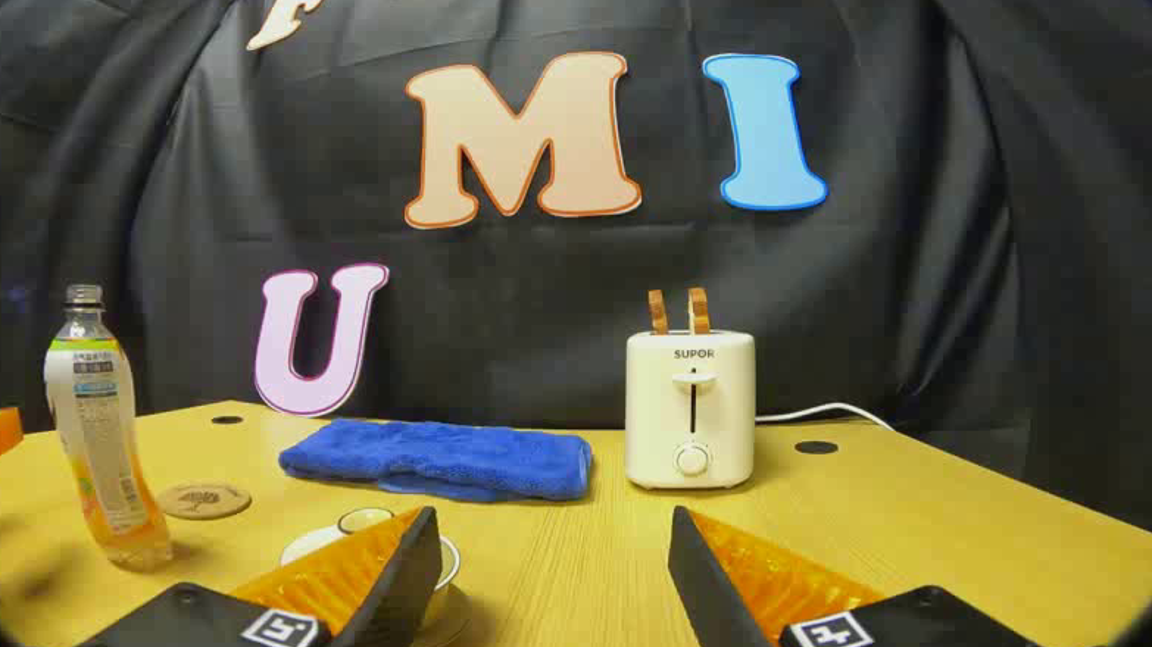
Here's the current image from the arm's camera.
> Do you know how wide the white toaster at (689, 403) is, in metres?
0.123
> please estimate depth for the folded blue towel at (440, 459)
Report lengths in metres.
0.430
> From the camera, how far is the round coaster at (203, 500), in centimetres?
30.8
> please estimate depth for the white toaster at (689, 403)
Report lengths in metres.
0.418
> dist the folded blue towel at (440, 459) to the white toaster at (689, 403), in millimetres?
247
